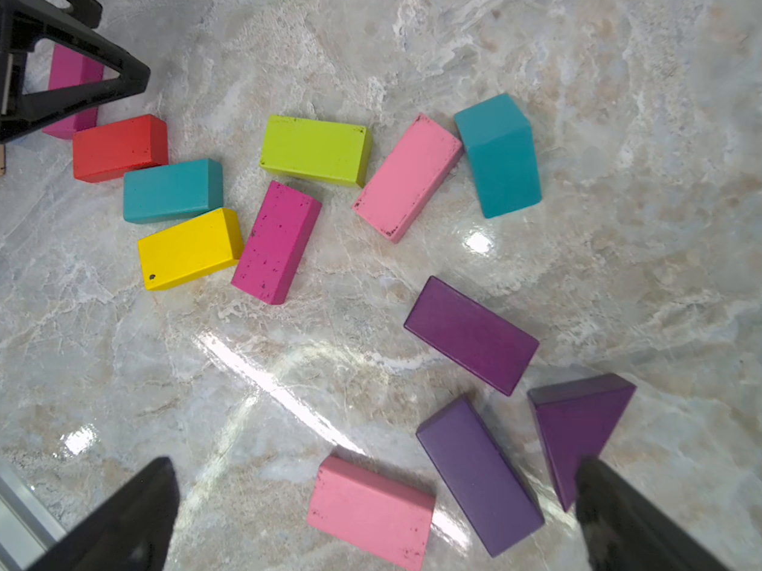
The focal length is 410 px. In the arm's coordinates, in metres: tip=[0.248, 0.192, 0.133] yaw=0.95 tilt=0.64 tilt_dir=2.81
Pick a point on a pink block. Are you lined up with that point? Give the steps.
Pink block: at (370, 511)
Where the gripper would land if lowered vertically: (433, 386)
Gap right in the image ≈ -0.030 m
Gap up in the image ≈ -0.055 m
Image right, in the arm's axes = (cos(yaw), sin(yaw)) = (cos(0.95), sin(0.95)) = (0.582, 0.813)
Image up, in the arm's axes = (-sin(yaw), cos(yaw)) = (-0.813, 0.582)
Move = gap right × image right + gap up × image up = -0.030 × (0.582, 0.813) + (-0.055) × (-0.813, 0.582) = (0.027, -0.056) m
Goal = tip + move = (0.248, 0.192) + (0.027, -0.056) = (0.275, 0.136) m
Length of the move = √(0.027² + (-0.056)²) = 0.062 m
Lined up (within 0.02 m)? 0.062 ≥ 0.02, so no
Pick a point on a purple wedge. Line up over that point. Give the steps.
Purple wedge: at (577, 424)
Where the gripper would land if lowered vertically: (433, 386)
Gap right in the image ≈ 0.064 m
Gap up in the image ≈ -0.007 m
Image right, in the arm's axes = (cos(yaw), sin(yaw)) = (cos(0.95), sin(0.95)) = (0.582, 0.813)
Image up, in the arm's axes = (-sin(yaw), cos(yaw)) = (-0.813, 0.582)
Move = gap right × image right + gap up × image up = 0.064 × (0.582, 0.813) + (-0.007) × (-0.813, 0.582) = (0.043, 0.048) m
Goal = tip + move = (0.248, 0.192) + (0.043, 0.048) = (0.291, 0.240) m
Length of the move = √(0.043² + 0.048²) = 0.064 m
Lined up already (within 0.02 m)? 0.064 ≥ 0.02, so no
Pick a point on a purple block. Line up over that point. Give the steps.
Purple block: at (477, 474)
Where the gripper would land if lowered vertically: (433, 386)
Gap right in the image ≈ 0.022 m
Gap up in the image ≈ -0.034 m
Image right, in the arm's axes = (cos(yaw), sin(yaw)) = (cos(0.95), sin(0.95)) = (0.582, 0.813)
Image up, in the arm's axes = (-sin(yaw), cos(yaw)) = (-0.813, 0.582)
Move = gap right × image right + gap up × image up = 0.022 × (0.582, 0.813) + (-0.034) × (-0.813, 0.582) = (0.040, -0.002) m
Goal = tip + move = (0.248, 0.192) + (0.040, -0.002) = (0.288, 0.190) m
Length of the move = √(0.040² + (-0.002)²) = 0.040 m
Lined up already (within 0.02 m)? 0.040 ≥ 0.02, so no
